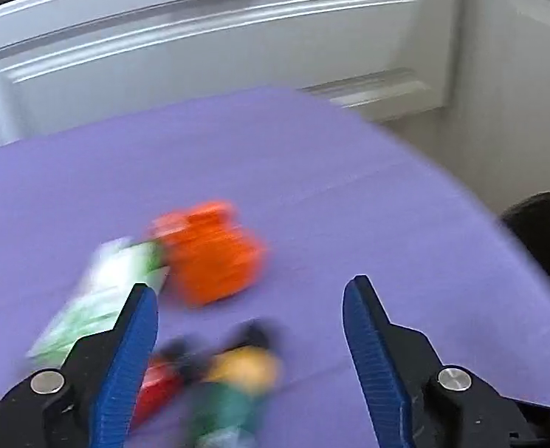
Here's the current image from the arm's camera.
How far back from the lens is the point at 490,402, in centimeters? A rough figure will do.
7

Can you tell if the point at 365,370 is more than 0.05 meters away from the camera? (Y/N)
Y.

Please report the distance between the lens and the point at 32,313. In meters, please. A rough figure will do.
0.22

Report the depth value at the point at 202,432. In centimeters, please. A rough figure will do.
15

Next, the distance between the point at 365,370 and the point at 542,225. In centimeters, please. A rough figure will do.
38

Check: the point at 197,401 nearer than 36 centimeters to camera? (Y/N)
Y.

